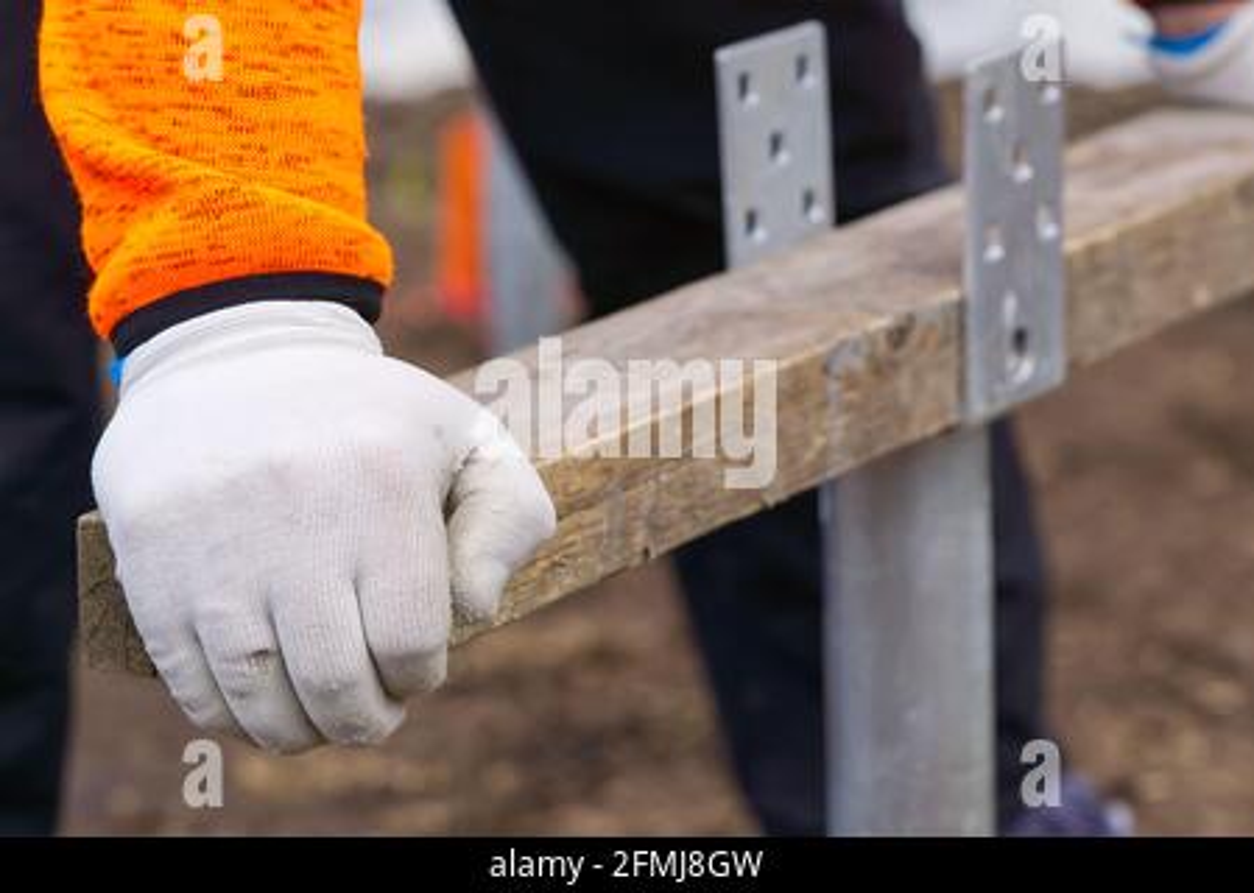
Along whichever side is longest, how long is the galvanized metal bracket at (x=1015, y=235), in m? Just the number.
0.14
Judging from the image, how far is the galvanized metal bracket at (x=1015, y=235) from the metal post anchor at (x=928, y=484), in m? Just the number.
0.12
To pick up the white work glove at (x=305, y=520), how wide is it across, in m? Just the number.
0.13
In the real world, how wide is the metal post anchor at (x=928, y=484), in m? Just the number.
0.11
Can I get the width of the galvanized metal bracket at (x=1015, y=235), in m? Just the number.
0.04
